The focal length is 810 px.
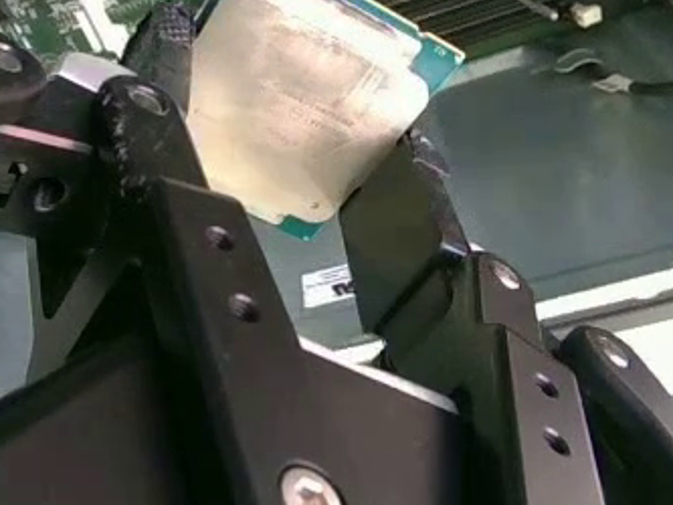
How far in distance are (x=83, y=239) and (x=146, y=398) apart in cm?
4.1

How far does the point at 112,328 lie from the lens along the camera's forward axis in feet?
0.302

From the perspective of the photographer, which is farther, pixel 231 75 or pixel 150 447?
pixel 231 75

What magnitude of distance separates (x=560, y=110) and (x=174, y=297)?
26.8cm

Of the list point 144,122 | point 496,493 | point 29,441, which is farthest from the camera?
point 144,122

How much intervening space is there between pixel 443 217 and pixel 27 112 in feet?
0.225

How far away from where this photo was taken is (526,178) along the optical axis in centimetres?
29.4

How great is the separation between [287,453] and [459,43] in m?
0.301

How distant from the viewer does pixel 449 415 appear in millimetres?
96

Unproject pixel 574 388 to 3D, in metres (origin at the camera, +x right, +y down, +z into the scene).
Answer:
(0.028, 0.016, 0.103)

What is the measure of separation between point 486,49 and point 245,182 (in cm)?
22.3

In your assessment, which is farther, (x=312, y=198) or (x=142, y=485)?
(x=312, y=198)

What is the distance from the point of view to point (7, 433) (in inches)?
2.44

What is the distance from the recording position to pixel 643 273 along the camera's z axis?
23.8cm

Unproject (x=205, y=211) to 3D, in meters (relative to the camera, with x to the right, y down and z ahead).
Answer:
(-0.015, -0.005, 0.089)

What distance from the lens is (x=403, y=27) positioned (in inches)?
5.45

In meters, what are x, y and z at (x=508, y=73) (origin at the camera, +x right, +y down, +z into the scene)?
(0.072, -0.076, 0.345)

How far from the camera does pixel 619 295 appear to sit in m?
0.238

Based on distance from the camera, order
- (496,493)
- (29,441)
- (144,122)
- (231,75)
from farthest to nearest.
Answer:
(231,75) > (144,122) > (496,493) > (29,441)

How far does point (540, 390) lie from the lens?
0.323ft

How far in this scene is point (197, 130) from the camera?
0.144 m

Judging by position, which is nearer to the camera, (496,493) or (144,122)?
(496,493)
